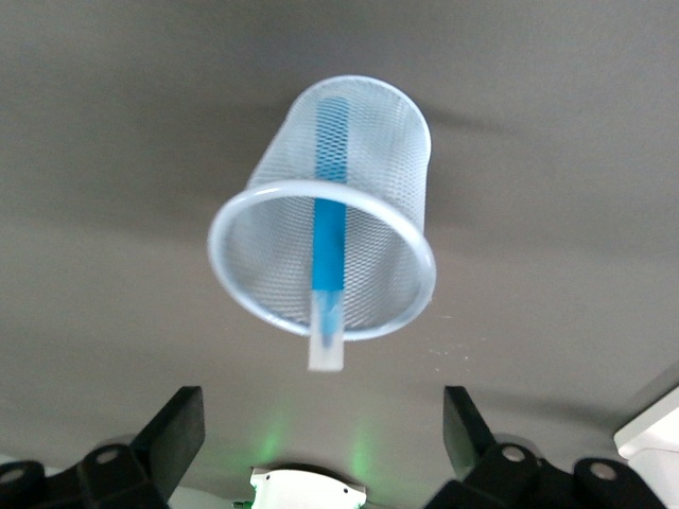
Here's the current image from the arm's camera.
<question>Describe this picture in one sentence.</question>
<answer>A white mesh cup with a blue stick-shaped item in it is seen against a plain grey surface, with a gripper's fingers at the bottom corners and a white object with green glows between them.</answer>
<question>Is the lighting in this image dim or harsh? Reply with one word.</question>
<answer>Dim</answer>
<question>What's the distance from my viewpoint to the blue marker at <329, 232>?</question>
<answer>17.4 cm or so.</answer>
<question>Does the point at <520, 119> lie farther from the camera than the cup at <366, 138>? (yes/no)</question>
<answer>Yes</answer>
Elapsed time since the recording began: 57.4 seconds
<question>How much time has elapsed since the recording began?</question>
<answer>57.4 seconds have elapsed since the recording began.</answer>
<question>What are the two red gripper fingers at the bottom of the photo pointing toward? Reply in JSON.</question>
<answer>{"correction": "The gripper fingers are black, not red", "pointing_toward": "the upper middle of the photo"}</answer>
